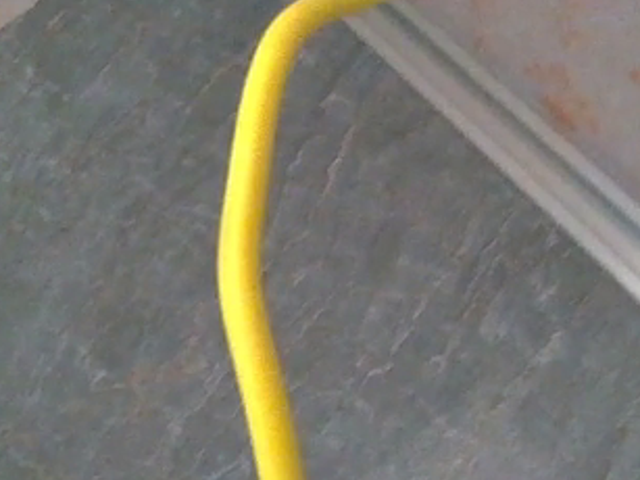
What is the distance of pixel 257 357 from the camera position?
0.195 ft

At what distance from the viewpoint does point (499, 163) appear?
1.367 feet

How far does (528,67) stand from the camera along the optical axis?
46.6 centimetres

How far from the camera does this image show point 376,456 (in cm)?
36.6

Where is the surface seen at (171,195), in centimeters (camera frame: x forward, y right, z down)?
(45.5, -8.1, -2.3)

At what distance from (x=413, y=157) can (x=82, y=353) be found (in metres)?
0.201

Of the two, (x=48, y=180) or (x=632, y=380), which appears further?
(x=48, y=180)

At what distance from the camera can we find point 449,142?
1.405ft

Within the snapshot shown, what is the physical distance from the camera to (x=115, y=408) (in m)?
0.407

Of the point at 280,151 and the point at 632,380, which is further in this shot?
the point at 280,151

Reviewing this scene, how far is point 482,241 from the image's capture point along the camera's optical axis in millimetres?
400

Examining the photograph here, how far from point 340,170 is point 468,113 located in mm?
84

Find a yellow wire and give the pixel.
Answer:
(263, 362)

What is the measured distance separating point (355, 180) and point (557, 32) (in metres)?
0.124

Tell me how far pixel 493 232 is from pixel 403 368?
0.265 ft

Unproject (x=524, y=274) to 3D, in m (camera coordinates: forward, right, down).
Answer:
(0.388, 0.098, 0.017)

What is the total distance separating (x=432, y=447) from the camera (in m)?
0.362

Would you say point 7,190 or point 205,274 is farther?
point 7,190
